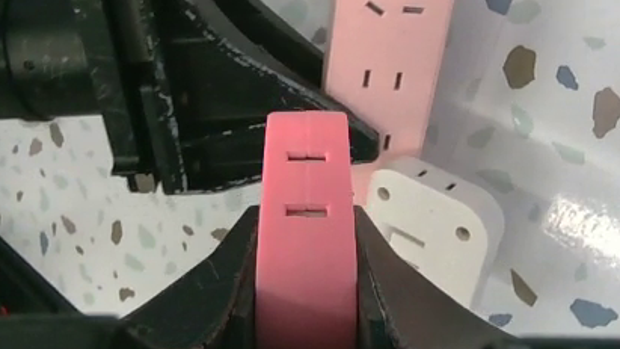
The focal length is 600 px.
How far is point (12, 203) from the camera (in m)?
0.526
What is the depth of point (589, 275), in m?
0.259
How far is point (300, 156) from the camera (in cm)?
11.8
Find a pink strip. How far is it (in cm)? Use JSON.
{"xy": [305, 237], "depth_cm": 10.4}
